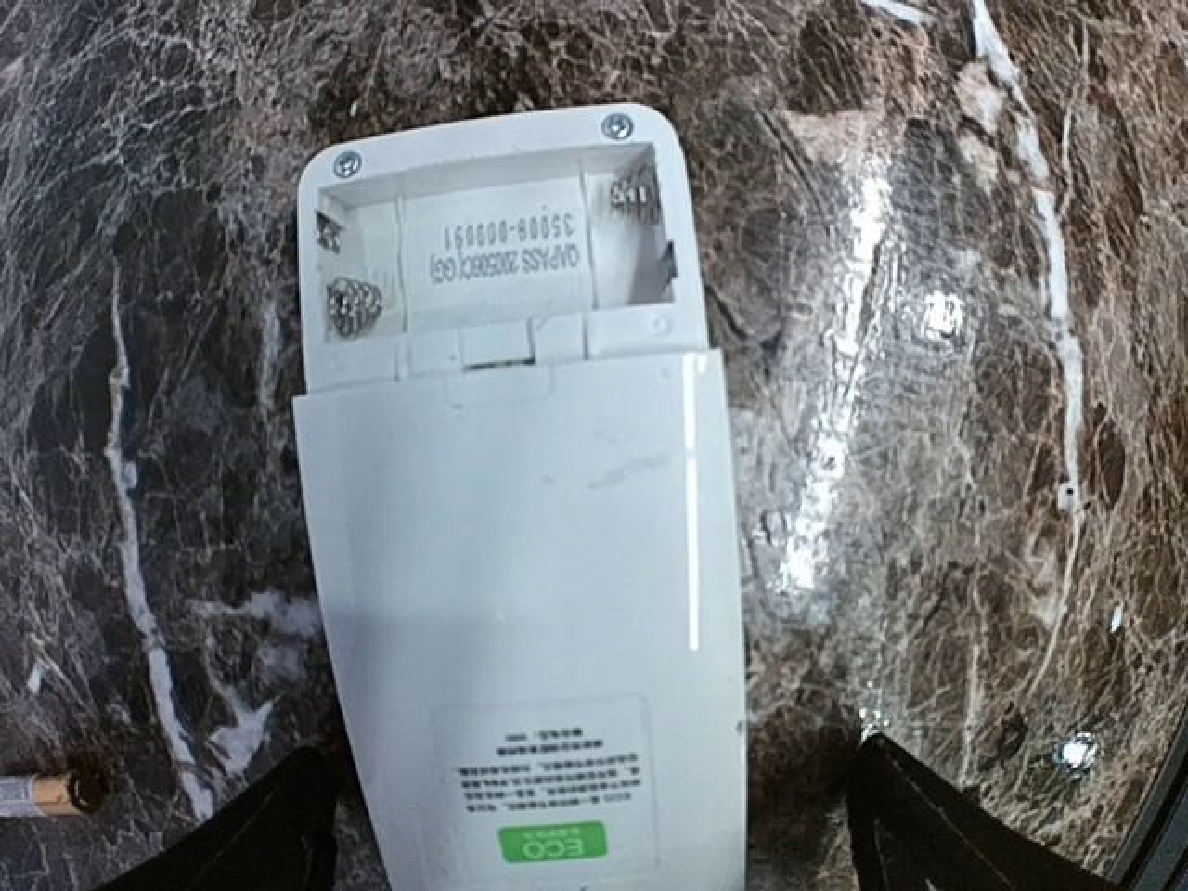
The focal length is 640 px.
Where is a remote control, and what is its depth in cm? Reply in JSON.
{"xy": [518, 559], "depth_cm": 7.5}
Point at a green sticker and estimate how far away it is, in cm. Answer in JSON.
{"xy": [550, 845], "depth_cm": 7.7}
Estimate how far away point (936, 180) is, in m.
0.088
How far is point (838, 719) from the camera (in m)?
0.094
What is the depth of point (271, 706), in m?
0.095
